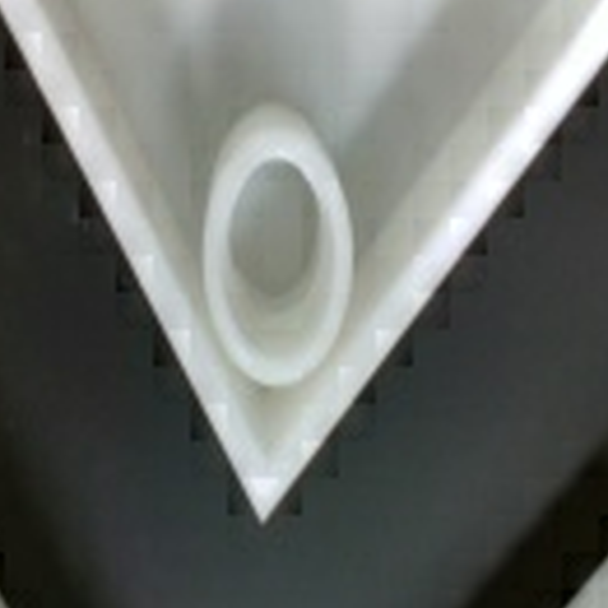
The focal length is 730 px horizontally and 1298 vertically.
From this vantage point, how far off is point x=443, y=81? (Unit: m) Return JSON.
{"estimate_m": 0.175}
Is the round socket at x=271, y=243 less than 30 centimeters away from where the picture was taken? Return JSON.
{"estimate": true}
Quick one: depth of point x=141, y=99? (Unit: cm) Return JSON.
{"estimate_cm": 17.2}
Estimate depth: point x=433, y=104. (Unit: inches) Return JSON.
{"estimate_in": 6.9}
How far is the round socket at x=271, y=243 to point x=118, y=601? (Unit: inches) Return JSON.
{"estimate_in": 2.8}
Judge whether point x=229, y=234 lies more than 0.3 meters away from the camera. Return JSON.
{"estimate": false}
